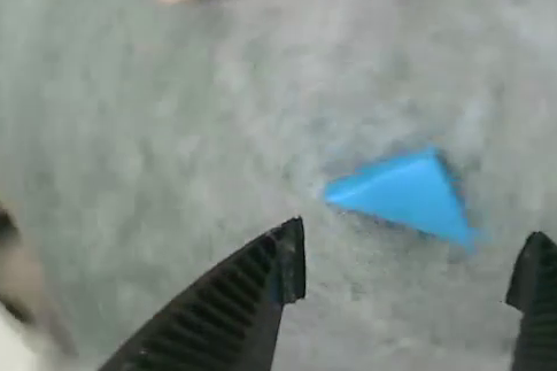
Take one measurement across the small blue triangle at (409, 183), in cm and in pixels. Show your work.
Actual size ≈ 2.3 cm
Edge pixels: (397, 223), (421, 150)
Size in pixels = √((421 - 397)² + (223 - 150)²) = 77 px
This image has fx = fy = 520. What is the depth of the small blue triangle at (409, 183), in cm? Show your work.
Distance from the camera = focal length × actual size / size in pixels = 520 × 2.3 / 77 = 15.5 cm
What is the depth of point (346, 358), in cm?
18.8
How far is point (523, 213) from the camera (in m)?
0.155
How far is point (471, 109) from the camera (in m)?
0.141
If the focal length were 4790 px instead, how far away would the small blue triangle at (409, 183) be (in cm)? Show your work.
Distance from the camera = focal length × actual size / size in pixels = 4790 × 2.3 / 77 = 143.1 cm
